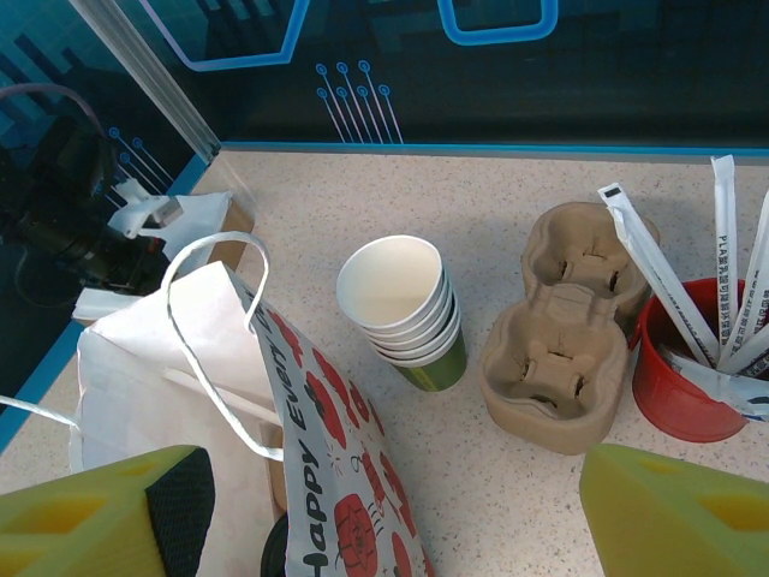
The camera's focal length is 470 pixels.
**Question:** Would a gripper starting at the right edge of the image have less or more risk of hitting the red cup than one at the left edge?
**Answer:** more

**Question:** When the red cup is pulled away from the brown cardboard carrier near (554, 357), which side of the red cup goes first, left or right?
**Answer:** right

